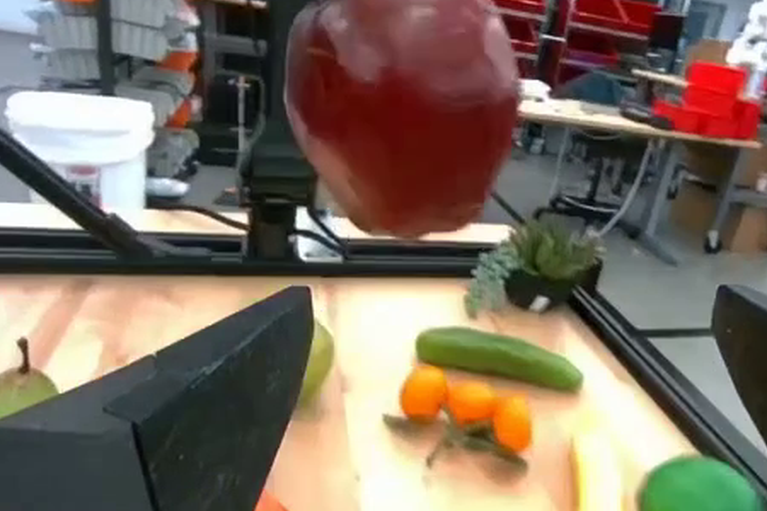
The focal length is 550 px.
Which side of the frame, left or right, is free of the green fruit @ x=19, y=387?
Answer: right
Would pulling the green fruit @ x=19, y=387 toward the darker red fruit @ x=401, y=70 mean dragging it to the right in the image?
Answer: yes
